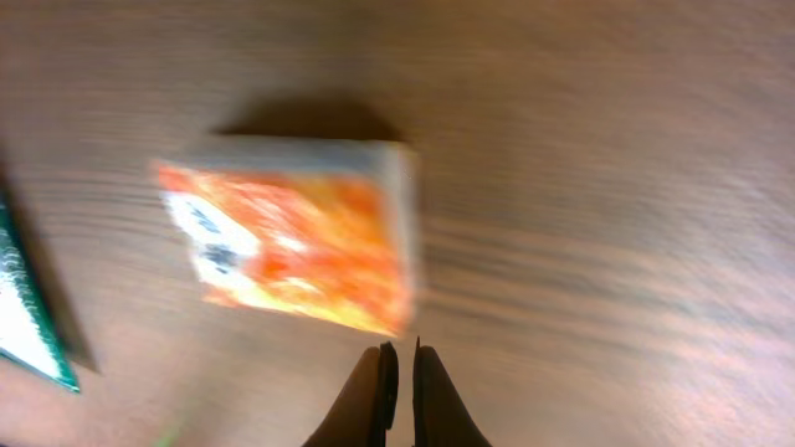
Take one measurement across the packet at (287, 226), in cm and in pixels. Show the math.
Physical span ~ 5.3 cm
Edges: (284, 310), (291, 138)
Span in the image = sqrt((291 - 284)**2 + (310 - 138)**2) = 172 px
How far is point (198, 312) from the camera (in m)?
0.192
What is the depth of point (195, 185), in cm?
11.2
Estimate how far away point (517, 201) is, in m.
0.115
